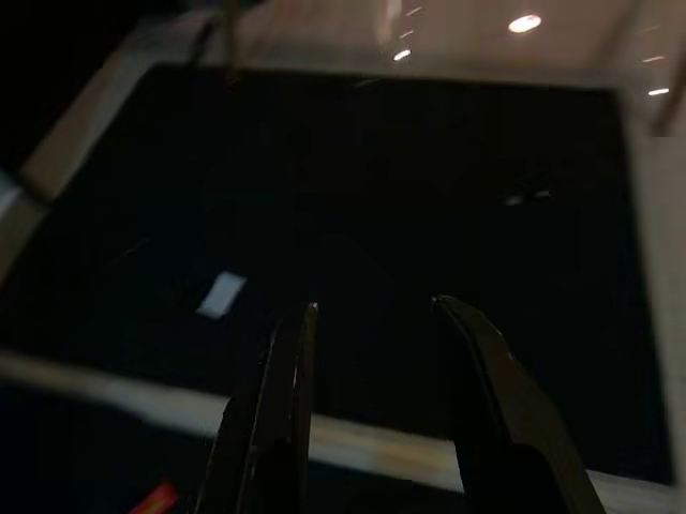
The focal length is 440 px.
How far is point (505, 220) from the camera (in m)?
0.87
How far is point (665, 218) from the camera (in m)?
0.85
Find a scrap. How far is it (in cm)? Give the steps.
Position in the image: (221, 295)
Edges: (208, 316), (234, 274)
Span in the image = √((234 - 208)² + (316 - 274)²) = 49 px
Real span ≈ 9.5 cm
Distance = focal length · real span / span in the image = 440 · 9.5 / 49 = 85.3 cm
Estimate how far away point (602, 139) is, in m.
0.95
